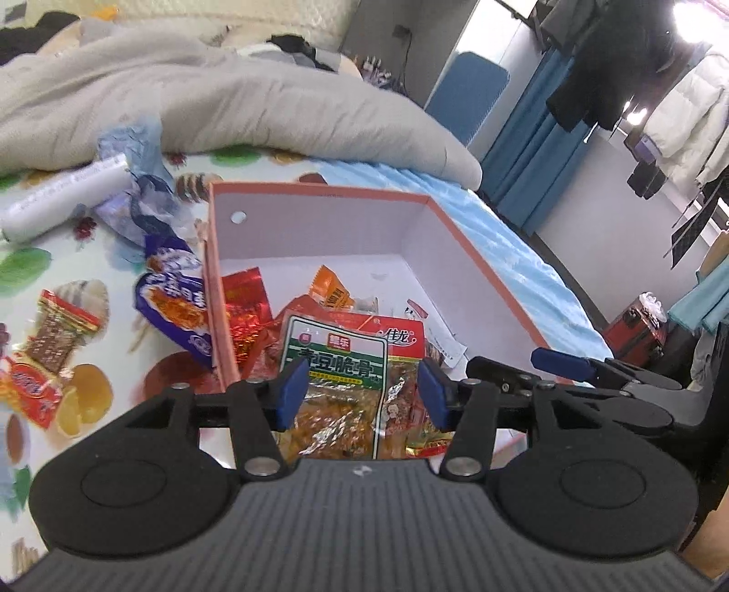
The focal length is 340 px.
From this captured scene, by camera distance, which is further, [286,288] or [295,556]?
[286,288]

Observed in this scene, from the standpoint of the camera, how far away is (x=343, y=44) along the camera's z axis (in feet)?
5.21

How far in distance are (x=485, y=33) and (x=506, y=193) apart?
1.12 metres

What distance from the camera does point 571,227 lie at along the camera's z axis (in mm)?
1945

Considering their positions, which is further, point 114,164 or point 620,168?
point 620,168

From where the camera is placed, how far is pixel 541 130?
6.024 feet

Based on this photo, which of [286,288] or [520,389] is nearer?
[520,389]

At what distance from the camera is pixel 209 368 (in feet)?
1.02

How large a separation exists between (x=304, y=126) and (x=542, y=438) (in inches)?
26.85

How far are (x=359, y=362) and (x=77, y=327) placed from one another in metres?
0.31

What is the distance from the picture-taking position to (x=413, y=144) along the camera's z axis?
73.8cm

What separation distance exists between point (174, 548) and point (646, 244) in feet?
7.42

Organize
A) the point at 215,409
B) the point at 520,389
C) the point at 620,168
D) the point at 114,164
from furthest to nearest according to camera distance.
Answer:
the point at 620,168 > the point at 114,164 > the point at 520,389 > the point at 215,409

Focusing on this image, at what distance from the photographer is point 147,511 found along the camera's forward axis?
4.1 centimetres

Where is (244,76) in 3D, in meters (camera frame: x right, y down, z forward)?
(-0.239, -0.418, 0.556)

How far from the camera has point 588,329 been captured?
24.48 inches

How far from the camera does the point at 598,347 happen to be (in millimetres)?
598

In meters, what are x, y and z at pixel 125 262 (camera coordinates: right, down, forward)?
(-0.298, -0.029, 0.350)

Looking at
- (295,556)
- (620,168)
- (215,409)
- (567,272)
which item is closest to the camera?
(295,556)

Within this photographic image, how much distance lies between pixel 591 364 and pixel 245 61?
0.96m

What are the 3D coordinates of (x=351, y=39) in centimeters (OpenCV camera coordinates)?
(-7.6, -140.6, 157.3)

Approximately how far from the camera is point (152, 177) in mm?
387

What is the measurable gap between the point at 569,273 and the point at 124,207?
2.36 metres
